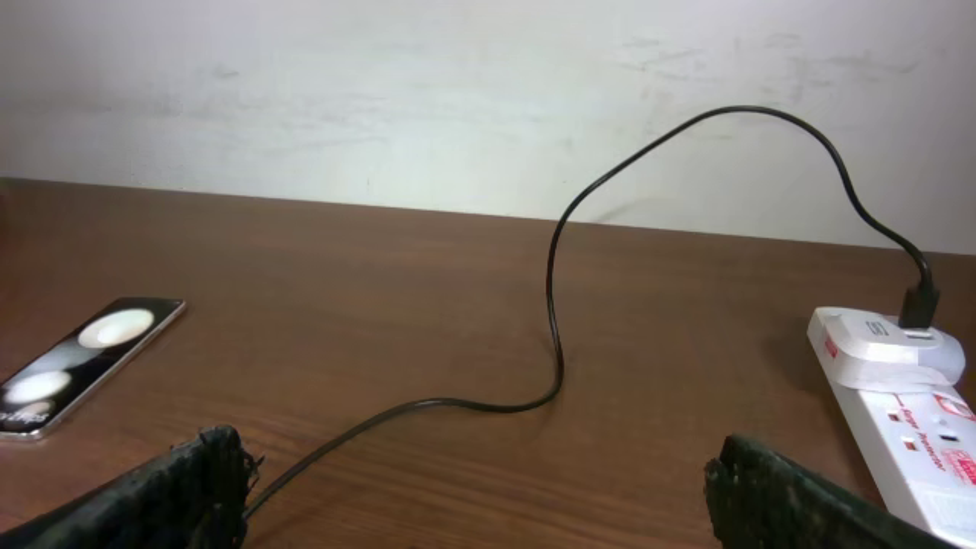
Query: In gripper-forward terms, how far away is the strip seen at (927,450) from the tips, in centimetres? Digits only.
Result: 13.3
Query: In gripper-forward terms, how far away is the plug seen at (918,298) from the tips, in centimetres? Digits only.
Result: 19.8
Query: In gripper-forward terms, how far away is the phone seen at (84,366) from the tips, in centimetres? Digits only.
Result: 24.4
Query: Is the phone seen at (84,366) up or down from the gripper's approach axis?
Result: down
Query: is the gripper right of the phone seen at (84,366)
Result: yes
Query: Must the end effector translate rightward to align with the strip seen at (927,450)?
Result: yes
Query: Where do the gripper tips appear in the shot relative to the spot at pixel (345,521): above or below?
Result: above
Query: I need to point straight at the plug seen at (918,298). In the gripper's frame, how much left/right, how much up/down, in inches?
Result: right 10.5, then down 2.7
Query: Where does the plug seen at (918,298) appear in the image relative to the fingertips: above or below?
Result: above
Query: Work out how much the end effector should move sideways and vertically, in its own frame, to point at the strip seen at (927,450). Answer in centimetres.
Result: right 24.1, then down 12.8
